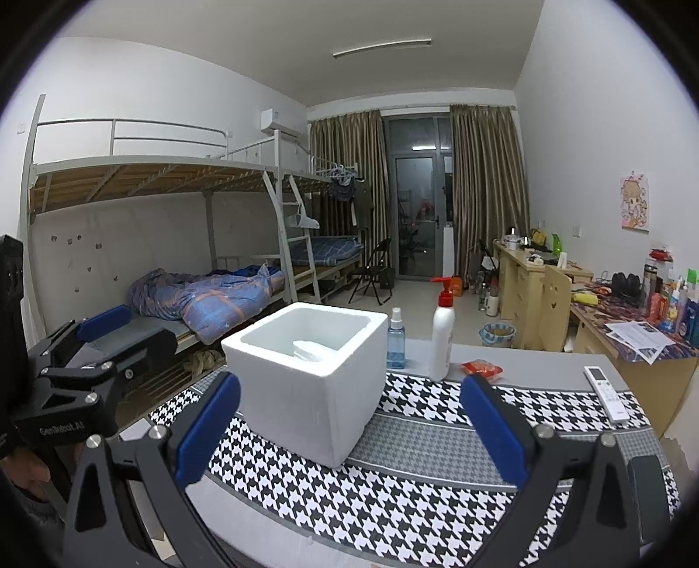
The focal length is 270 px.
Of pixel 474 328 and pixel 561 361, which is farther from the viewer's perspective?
pixel 474 328

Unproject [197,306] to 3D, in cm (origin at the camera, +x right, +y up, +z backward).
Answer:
(-88.6, -5.0, -137.8)

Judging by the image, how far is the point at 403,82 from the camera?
2940 mm

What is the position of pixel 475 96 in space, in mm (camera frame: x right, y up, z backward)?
(1842, 2964, -2801)

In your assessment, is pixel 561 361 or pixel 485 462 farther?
pixel 561 361

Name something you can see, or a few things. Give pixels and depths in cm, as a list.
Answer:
- pump bottle (441, 337): 45.2 cm

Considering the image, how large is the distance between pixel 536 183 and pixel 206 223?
386.3 centimetres

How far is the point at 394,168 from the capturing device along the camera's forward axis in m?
3.753

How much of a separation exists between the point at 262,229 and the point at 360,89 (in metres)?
2.650

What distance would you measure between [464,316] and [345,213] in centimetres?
239.4

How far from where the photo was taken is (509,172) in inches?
115.96

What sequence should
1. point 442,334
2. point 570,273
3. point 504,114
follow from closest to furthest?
1. point 442,334
2. point 570,273
3. point 504,114

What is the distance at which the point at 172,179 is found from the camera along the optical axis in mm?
1559

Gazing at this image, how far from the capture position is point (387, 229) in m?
3.901

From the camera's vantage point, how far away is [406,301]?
3.191m

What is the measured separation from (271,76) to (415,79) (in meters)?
2.005

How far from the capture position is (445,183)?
3527mm

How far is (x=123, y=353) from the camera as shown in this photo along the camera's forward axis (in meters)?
0.102
